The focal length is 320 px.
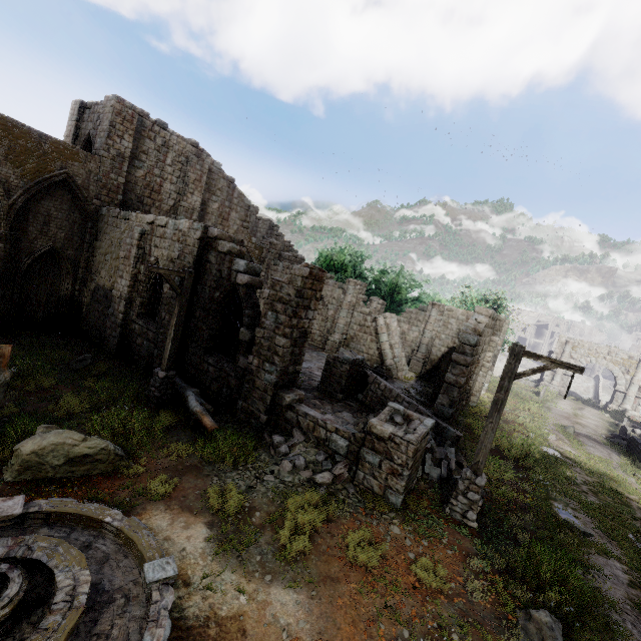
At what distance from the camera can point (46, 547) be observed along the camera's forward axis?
14.5ft

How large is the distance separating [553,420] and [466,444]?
12470mm

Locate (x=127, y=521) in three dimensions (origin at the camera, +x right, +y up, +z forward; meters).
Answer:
(-3.26, -3.39, 5.41)

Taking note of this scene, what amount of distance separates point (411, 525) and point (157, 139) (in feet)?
77.5

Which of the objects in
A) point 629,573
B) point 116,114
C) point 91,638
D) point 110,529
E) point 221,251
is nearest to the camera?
point 91,638

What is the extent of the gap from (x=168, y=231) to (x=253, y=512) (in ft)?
40.6

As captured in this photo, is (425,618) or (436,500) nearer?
(425,618)

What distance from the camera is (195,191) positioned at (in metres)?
22.4

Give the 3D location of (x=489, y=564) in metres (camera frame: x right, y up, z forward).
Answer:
(3.66, -5.29, 6.95)

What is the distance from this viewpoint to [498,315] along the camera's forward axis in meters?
19.4

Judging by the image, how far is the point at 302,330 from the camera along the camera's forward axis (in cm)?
1084

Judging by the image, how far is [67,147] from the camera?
639 inches

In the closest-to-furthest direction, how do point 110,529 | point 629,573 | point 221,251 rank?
point 110,529 < point 629,573 < point 221,251

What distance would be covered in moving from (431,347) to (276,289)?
19.5 meters

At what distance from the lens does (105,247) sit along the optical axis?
17531 mm

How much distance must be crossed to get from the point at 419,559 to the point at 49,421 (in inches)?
389

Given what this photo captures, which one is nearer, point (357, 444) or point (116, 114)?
point (357, 444)

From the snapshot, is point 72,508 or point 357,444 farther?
point 357,444

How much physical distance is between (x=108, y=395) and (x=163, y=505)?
6.33 meters

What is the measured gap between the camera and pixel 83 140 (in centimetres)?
1969

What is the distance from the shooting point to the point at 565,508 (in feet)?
33.6

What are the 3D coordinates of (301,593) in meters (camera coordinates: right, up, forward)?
(-0.31, -4.56, 5.36)

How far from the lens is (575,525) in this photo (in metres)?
9.20
